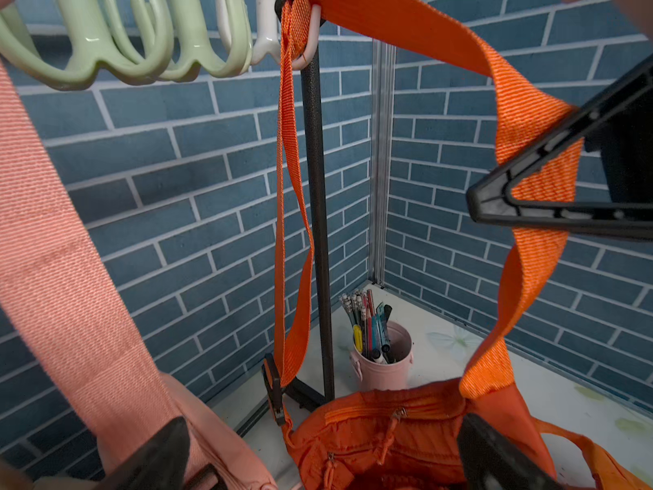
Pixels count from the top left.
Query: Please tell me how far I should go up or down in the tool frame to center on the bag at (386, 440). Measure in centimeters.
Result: Go 16.1 centimeters down.
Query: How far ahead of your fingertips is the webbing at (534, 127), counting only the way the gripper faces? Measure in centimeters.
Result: 5.9 centimeters or so.
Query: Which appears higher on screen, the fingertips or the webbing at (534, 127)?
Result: In the shot, the webbing at (534, 127) appears higher than the fingertips.
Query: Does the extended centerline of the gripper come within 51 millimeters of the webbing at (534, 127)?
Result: No
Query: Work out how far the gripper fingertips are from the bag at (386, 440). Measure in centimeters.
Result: Around 19.4 centimeters, I'd say.
